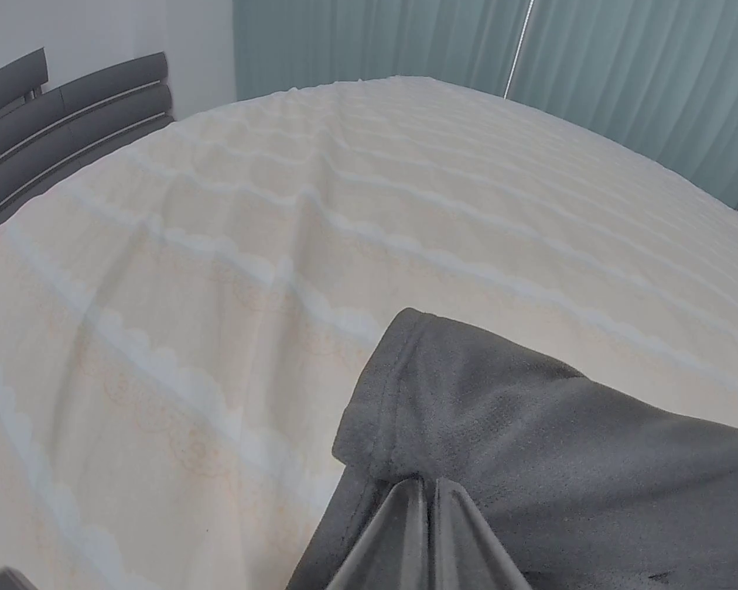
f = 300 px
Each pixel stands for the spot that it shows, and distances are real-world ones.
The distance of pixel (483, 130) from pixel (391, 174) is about 0.32m.
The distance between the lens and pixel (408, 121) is 0.47m.
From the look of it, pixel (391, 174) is 0.30m from the camera.
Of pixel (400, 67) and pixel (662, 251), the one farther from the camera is pixel (400, 67).
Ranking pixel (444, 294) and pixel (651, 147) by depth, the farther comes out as pixel (651, 147).
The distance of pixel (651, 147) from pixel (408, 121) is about 1.35m.
